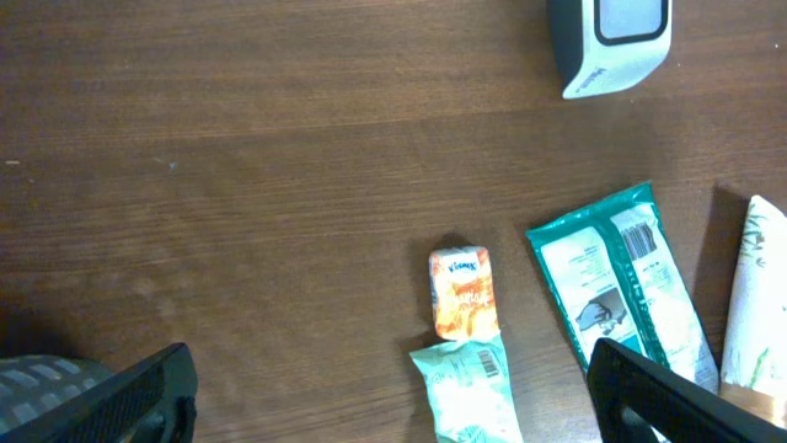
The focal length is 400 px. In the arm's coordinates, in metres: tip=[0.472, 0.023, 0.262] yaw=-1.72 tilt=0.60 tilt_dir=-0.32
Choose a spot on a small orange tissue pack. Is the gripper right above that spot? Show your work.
Small orange tissue pack: at (460, 268)
Going straight down, the gripper lands at: (356, 299)
Offset right in the image ~ 0.089 m
Offset up in the image ~ 0.029 m
Image right, in the arm's axes = (cos(yaw), sin(yaw)) = (cos(-1.72), sin(-1.72)) = (-0.149, -0.989)
Image up, in the arm's axes = (-sin(yaw), cos(yaw)) = (0.989, -0.149)
Move = offset right * image right + offset up * image up = 0.089 * (-0.149, -0.989) + 0.029 * (0.989, -0.149) = (0.015, -0.092) m
Goal = tip + move = (0.472, 0.023) + (0.015, -0.092) = (0.487, -0.069) m
Distance to move = sqrt(0.015**2 + (-0.092)**2) = 0.093 m
Lined up (within 0.02 m)? 0.093 >= 0.02, so no
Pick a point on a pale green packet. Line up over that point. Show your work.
Pale green packet: at (462, 367)
Going straight down, the gripper lands at: (356, 299)
Offset right in the image ~ 0.090 m
Offset up in the image ~ -0.054 m
Image right, in the arm's axes = (cos(yaw), sin(yaw)) = (cos(-1.72), sin(-1.72)) = (-0.149, -0.989)
Image up, in the arm's axes = (-sin(yaw), cos(yaw)) = (0.989, -0.149)
Move = offset right * image right + offset up * image up = 0.090 * (-0.149, -0.989) + (-0.054) * (0.989, -0.149) = (-0.067, -0.081) m
Goal = tip + move = (0.472, 0.023) + (-0.067, -0.081) = (0.405, -0.058) m
Distance to move = sqrt((-0.067)**2 + (-0.081)**2) = 0.105 m
Lined up to begin with (within 0.02 m)? 0.105 >= 0.02, so no
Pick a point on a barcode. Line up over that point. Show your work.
Barcode: at (637, 235)
Going straight down, the gripper lands at: (356, 299)
Offset right in the image ~ 0.270 m
Offset up in the image ~ 0.063 m
Image right, in the arm's axes = (cos(yaw), sin(yaw)) = (cos(-1.72), sin(-1.72)) = (-0.149, -0.989)
Image up, in the arm's axes = (-sin(yaw), cos(yaw)) = (0.989, -0.149)
Move = offset right * image right + offset up * image up = 0.270 * (-0.149, -0.989) + 0.063 * (0.989, -0.149) = (0.022, -0.276) m
Goal = tip + move = (0.472, 0.023) + (0.022, -0.276) = (0.494, -0.253) m
Distance to move = sqrt(0.022**2 + (-0.276)**2) = 0.277 m
Lined up to begin with (within 0.02 m)? 0.277 >= 0.02, so no
